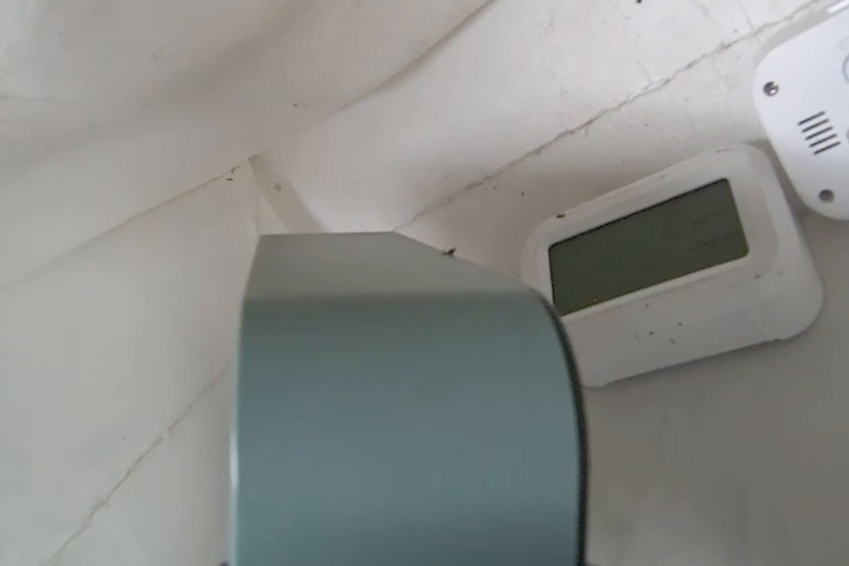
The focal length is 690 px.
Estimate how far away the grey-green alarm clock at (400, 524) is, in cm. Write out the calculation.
Actual span: about 3.8 cm
Edges: (230, 521), (583, 529)
Span in pixels = sqrt((583 - 230)^2 + (529 - 521)^2) = 353 px
Distance = focal length * actual span / span in pixels = 690 * 3.8 / 353 = 7.4 cm
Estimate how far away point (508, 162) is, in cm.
26.7
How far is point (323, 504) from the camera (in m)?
0.074
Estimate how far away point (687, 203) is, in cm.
22.7
